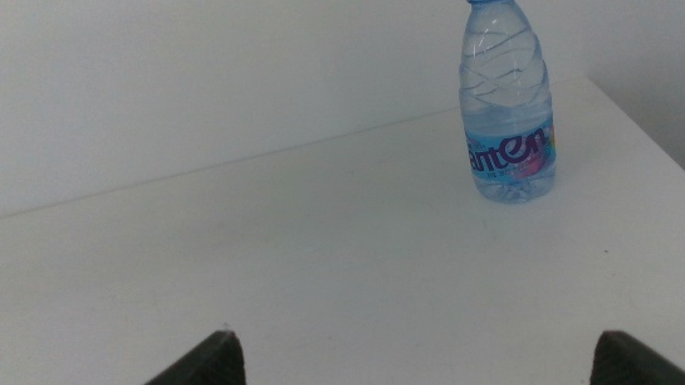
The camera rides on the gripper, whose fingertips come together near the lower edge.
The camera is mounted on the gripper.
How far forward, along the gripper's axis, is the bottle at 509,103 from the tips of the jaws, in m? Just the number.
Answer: 0.30
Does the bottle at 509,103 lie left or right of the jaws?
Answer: right
